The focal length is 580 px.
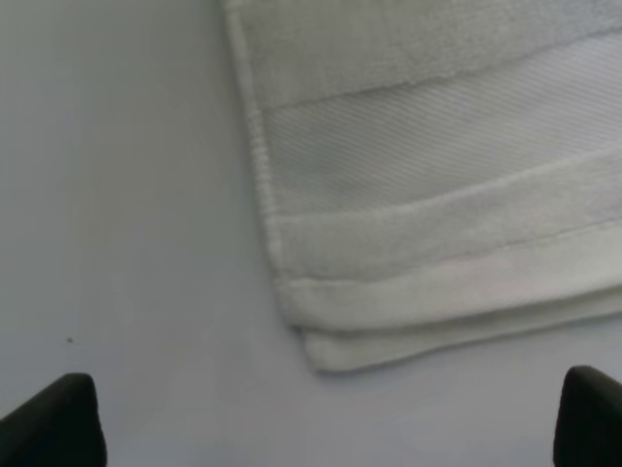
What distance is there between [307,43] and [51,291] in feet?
0.372

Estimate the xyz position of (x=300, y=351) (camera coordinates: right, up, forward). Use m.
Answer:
(-0.003, -0.037, 0.191)

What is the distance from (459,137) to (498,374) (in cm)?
7.7

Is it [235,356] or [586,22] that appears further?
[235,356]

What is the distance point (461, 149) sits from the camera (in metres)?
0.165

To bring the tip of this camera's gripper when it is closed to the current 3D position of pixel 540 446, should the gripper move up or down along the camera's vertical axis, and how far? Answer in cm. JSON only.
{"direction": "down", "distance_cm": 3.7}

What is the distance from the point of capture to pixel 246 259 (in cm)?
18.3

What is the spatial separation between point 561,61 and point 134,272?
13.9 centimetres

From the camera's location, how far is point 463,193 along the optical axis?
0.168 m

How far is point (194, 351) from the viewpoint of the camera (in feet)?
0.635

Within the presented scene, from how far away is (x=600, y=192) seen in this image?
16.6cm

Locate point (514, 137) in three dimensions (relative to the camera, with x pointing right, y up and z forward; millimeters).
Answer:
(57, 28, 163)

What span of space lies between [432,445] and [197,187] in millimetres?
114

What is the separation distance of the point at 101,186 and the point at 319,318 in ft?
0.257

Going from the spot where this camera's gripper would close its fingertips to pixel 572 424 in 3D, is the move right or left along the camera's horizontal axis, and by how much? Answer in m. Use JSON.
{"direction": "right", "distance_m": 0.045}

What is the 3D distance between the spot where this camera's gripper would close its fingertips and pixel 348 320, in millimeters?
58

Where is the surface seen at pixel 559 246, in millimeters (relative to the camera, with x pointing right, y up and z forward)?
(72, -3, 170)

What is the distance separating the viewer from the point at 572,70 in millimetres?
158

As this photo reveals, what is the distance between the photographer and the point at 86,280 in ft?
0.624

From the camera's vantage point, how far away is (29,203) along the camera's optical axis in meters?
0.185

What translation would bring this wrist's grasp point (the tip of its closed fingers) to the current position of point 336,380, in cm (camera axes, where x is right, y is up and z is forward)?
(0.4, -1.6, 7.3)

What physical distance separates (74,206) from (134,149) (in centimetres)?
2.8

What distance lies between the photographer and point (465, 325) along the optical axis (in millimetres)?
181
